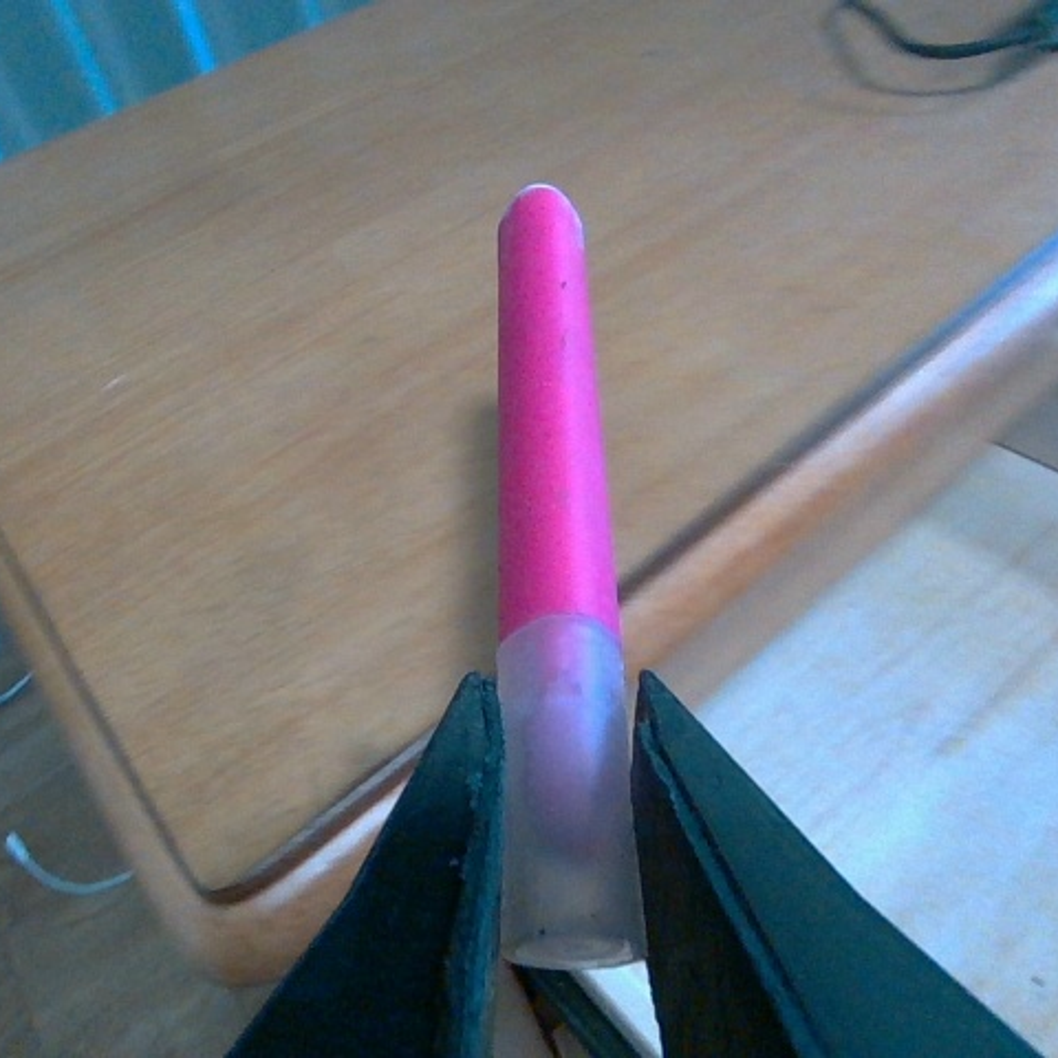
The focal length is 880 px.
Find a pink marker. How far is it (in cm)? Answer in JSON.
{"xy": [569, 915], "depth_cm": 8.8}
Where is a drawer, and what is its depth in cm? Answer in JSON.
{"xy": [957, 721], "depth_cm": 34.5}
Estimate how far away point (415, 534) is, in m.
0.20
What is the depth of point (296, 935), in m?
0.15
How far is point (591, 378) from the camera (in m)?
0.15
